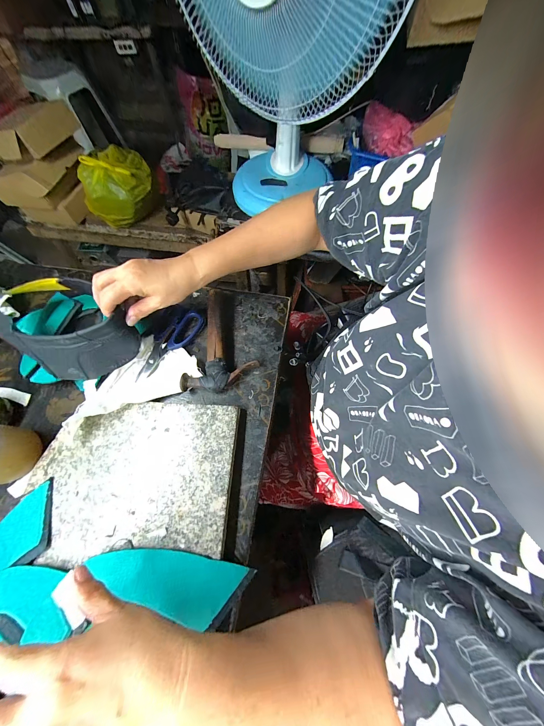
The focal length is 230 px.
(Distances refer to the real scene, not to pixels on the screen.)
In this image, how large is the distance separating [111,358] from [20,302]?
0.925 ft

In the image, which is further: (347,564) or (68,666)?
(347,564)

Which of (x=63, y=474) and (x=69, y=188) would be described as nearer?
(x=63, y=474)

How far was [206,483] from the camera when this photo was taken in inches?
11.97

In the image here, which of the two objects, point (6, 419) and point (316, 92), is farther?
point (316, 92)

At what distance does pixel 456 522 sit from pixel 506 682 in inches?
3.25

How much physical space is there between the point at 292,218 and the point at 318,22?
0.937 ft

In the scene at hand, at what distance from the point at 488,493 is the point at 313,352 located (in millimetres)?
352

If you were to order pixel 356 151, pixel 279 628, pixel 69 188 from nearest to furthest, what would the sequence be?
1. pixel 279 628
2. pixel 356 151
3. pixel 69 188

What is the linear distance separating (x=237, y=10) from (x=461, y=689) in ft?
2.678

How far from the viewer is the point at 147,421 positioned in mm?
337

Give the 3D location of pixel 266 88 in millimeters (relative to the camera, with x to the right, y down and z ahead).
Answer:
(-12, -568, 480)

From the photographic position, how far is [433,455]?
19.9cm

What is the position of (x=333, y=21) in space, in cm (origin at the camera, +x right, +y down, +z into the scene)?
(8.7, -48.3, 32.8)

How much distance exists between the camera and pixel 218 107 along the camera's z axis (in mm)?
1398

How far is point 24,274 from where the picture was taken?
18.98 inches

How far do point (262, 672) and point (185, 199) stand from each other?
3.434 feet

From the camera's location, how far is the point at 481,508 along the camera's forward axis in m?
0.167

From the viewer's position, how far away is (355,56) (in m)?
0.355

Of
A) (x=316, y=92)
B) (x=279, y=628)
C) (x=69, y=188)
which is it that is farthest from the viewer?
(x=69, y=188)

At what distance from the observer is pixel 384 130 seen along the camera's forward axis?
53.1 cm

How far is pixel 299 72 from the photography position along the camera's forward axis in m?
0.406

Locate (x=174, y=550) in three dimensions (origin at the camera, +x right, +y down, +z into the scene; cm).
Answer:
(-11.4, 22.0, 27.2)
